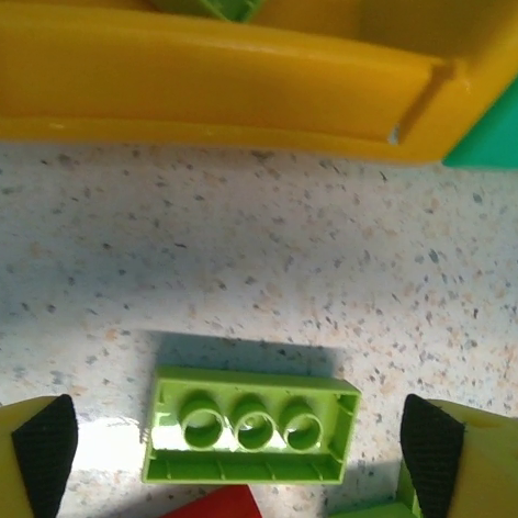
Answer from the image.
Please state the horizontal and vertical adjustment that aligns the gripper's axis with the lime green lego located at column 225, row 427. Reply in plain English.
To center the lime green lego located at column 225, row 427 on the tool axis, the gripper moves 0.4 cm to the left and 3.3 cm down.
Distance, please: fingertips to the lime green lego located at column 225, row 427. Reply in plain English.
Around 4.3 cm, I'd say.
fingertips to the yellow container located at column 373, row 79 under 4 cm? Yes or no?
no
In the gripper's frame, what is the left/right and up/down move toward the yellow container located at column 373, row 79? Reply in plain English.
It's 2.9 cm to the right and 6.6 cm up.
